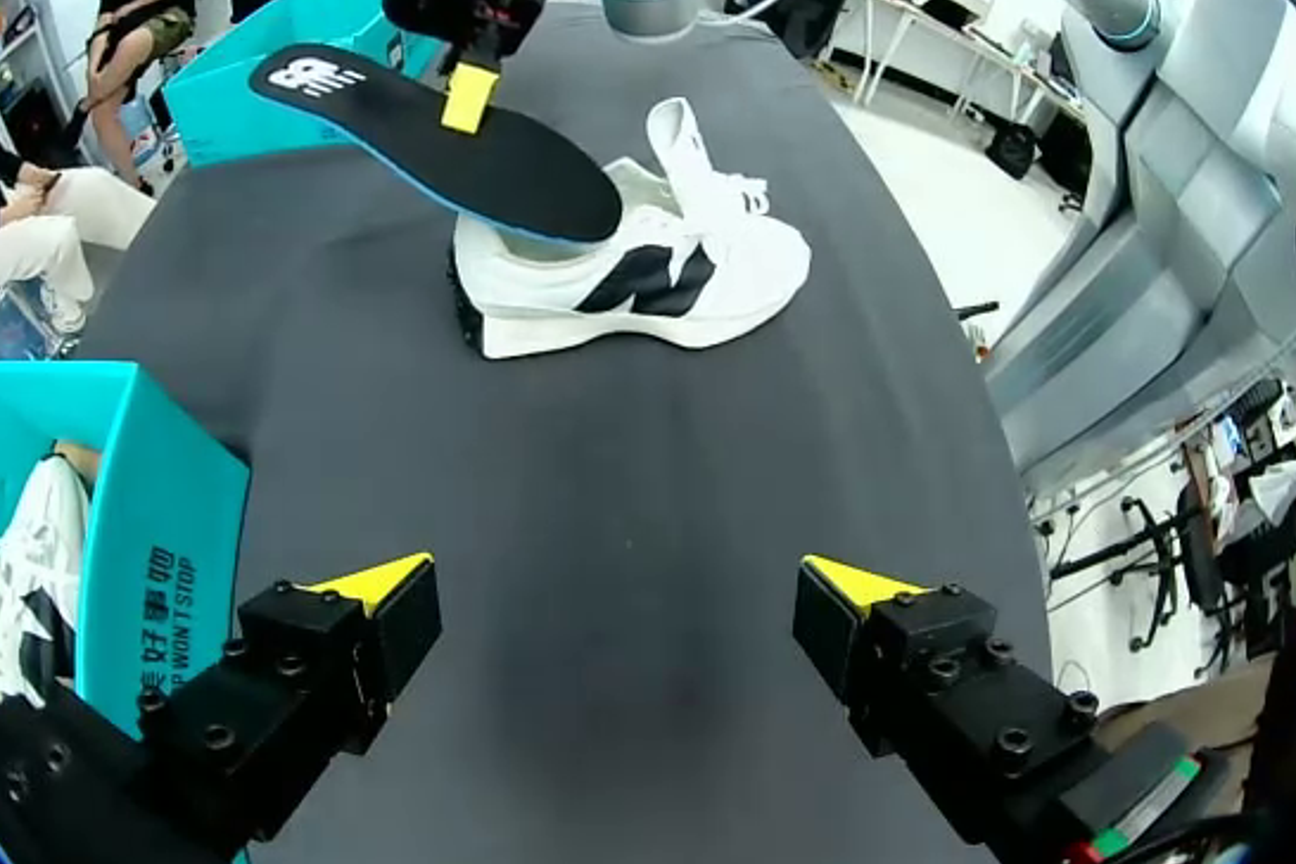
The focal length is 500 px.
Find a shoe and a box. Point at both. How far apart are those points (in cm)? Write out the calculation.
Shoe: pixel (696, 269), depth ~ 35.0 cm
Box: pixel (226, 124), depth ~ 41.3 cm
Difference in the image plane ~ 58.4 cm
Depth difference = 41.3 - 35.0 = 6.3 cm
Straight-line distance = sqrt(difference in the image plane**2 + depth difference**2) = sqrt(58.4**2 + 6.3**2) = 58.7 cm
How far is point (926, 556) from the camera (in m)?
0.320
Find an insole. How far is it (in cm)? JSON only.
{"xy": [516, 174], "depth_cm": 27.4}
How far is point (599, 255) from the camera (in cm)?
31.7
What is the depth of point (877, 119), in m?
2.456
